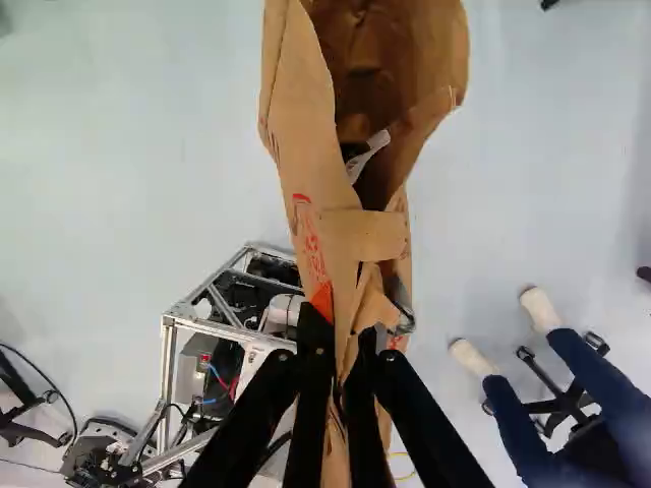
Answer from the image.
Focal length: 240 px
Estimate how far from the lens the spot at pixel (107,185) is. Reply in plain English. Relative to the camera, the spot at pixel (107,185) sits at a depth of 949 mm.
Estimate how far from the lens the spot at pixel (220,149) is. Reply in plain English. Relative to the camera, the spot at pixel (220,149) sits at a depth of 903 mm.
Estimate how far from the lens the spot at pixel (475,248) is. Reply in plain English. Relative to the camera, the spot at pixel (475,248) sits at a depth of 1035 mm.
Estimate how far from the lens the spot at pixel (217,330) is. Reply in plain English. Relative to the camera, the spot at pixel (217,330) sits at a depth of 503 mm.
